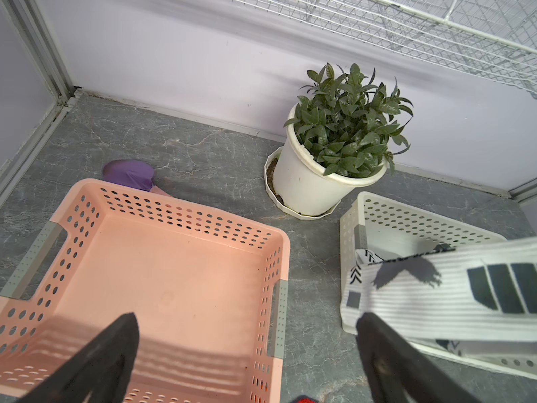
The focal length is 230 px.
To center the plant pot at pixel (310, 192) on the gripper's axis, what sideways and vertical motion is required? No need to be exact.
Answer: 0.11 m right; 0.07 m down.
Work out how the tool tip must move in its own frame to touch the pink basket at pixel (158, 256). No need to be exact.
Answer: 0.13 m left; 0.15 m down; 0.21 m forward.
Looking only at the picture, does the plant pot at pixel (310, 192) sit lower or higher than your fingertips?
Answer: Higher.
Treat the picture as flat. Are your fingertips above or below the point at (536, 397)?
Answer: Above.
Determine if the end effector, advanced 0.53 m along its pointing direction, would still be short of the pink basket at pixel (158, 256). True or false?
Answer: False.
